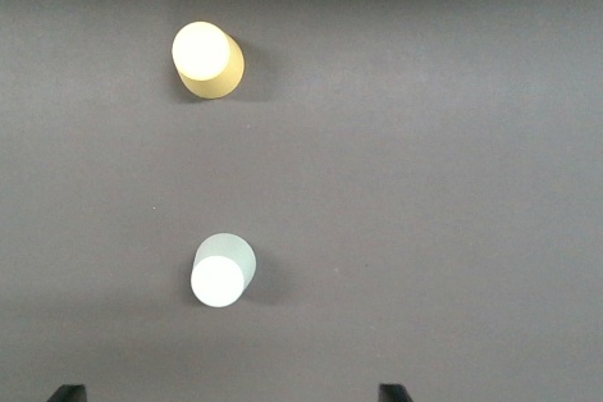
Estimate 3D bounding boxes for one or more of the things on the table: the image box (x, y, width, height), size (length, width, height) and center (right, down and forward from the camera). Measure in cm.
1. yellow cylinder: [172, 22, 73, 77]; [6.6, 6.4, 9.0]; [-9.5, -14.8, 53.3] cm

